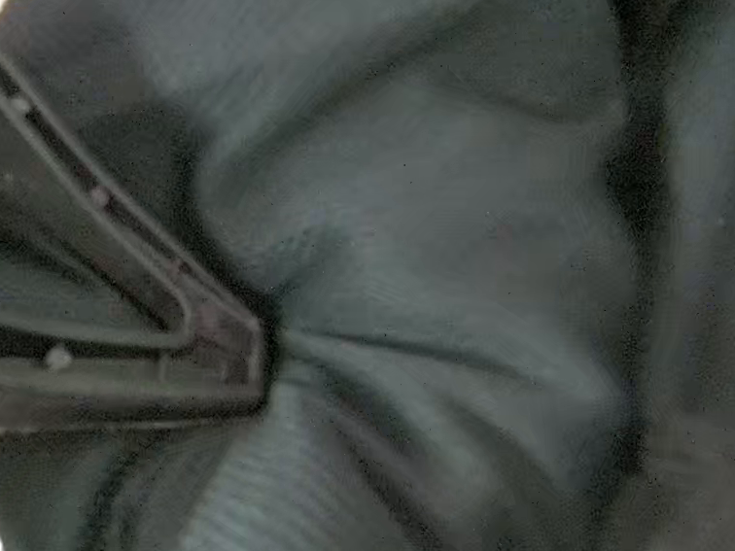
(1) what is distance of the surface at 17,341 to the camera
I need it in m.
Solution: 0.071 metres
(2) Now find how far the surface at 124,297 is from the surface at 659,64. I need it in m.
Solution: 0.084 metres
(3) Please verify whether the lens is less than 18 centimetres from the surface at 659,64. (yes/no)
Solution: Yes
